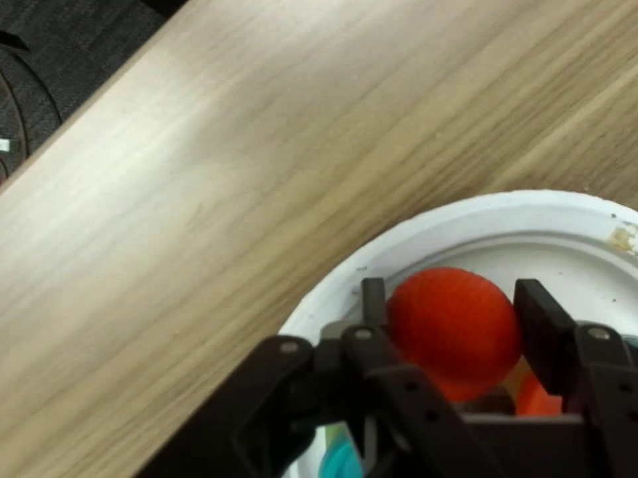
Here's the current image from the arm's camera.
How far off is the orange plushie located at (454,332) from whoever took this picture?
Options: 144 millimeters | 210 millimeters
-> 144 millimeters
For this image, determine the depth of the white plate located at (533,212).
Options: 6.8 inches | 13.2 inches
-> 6.8 inches
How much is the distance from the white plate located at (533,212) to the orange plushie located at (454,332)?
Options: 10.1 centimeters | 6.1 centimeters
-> 6.1 centimeters
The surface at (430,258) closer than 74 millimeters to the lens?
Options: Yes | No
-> No
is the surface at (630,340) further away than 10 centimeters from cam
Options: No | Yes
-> Yes
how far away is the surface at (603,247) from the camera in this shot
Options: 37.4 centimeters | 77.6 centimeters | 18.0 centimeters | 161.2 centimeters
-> 18.0 centimeters
